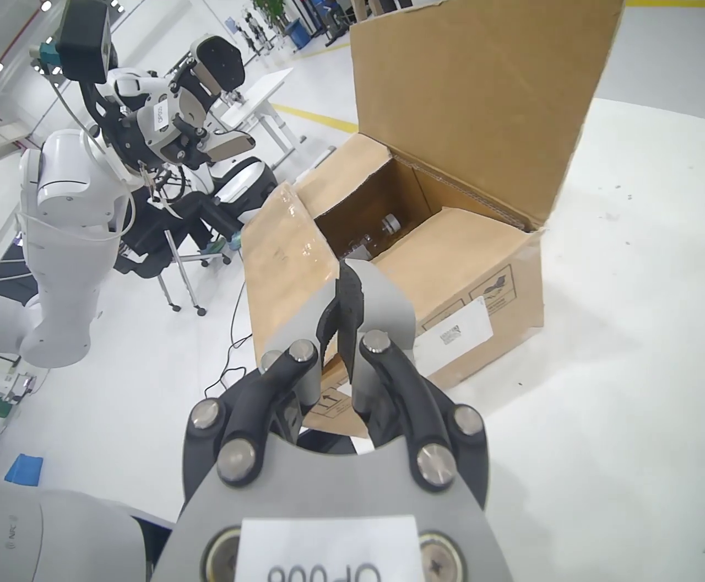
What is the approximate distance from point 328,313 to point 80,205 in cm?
36.9

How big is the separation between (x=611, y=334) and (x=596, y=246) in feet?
0.33

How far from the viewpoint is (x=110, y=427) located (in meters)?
1.82

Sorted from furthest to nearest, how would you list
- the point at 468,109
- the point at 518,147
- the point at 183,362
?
the point at 183,362, the point at 468,109, the point at 518,147

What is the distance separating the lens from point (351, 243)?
0.41 m

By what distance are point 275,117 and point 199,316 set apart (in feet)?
5.10

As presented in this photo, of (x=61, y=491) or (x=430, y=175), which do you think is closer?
(x=430, y=175)

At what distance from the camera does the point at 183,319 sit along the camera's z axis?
6.635 ft

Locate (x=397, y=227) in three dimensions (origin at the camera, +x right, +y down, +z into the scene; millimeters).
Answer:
(85, -83, 401)

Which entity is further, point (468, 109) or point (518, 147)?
point (468, 109)

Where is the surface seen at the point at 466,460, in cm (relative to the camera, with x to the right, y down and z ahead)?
(3.1, 4.3, 6.2)

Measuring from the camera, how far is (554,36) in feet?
0.36

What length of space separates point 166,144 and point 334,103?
297.8 cm

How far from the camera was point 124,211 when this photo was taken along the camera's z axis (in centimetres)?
34.1

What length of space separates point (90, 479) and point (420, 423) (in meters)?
2.67

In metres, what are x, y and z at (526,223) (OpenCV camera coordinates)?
(0.123, -0.039, 0.168)

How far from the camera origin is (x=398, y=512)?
0.05 meters

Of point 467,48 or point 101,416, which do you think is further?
point 101,416

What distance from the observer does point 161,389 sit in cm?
171.3

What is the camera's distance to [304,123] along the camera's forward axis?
2857mm

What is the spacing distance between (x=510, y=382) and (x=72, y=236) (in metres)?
0.52

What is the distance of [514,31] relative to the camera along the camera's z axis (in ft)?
0.41

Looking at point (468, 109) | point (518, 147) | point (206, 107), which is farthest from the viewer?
point (206, 107)
